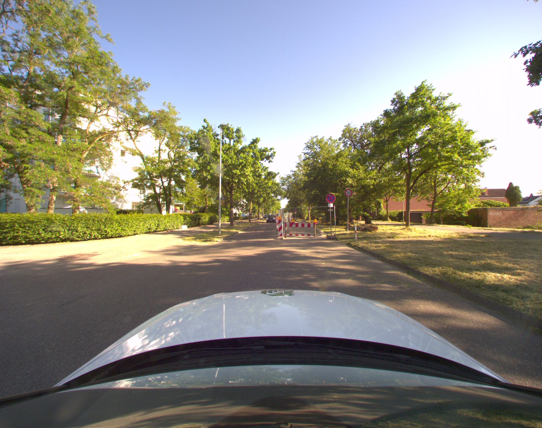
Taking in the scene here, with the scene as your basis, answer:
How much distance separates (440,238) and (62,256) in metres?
17.2

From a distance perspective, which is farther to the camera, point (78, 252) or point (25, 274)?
point (78, 252)

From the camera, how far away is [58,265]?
691 centimetres

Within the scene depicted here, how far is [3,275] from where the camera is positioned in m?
5.79

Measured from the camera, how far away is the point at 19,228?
10.1m

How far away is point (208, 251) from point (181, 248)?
217 centimetres

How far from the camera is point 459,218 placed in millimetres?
25217

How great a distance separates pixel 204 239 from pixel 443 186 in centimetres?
2776

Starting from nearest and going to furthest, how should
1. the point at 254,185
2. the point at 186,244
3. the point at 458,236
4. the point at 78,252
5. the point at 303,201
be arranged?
the point at 78,252 → the point at 186,244 → the point at 458,236 → the point at 254,185 → the point at 303,201

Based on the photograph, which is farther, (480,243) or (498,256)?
(480,243)

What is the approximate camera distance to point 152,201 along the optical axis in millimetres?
24956

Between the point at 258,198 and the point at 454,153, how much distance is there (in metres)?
31.1

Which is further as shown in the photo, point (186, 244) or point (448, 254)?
point (186, 244)

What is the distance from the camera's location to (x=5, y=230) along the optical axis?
995 cm

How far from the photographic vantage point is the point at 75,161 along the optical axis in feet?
46.5

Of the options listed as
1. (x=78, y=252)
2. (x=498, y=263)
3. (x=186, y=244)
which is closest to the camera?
(x=498, y=263)

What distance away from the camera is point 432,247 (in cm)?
803

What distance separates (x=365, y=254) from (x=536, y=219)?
1092 inches

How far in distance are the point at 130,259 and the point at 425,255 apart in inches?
411

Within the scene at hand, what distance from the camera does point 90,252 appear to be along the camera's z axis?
8832 mm

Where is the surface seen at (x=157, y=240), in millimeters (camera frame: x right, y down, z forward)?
(-7339, 1686, 12662)

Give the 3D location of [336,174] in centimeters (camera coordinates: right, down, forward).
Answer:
(607, -370, 1983)

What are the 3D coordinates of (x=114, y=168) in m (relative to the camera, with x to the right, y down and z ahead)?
(-23.59, -6.45, 29.93)
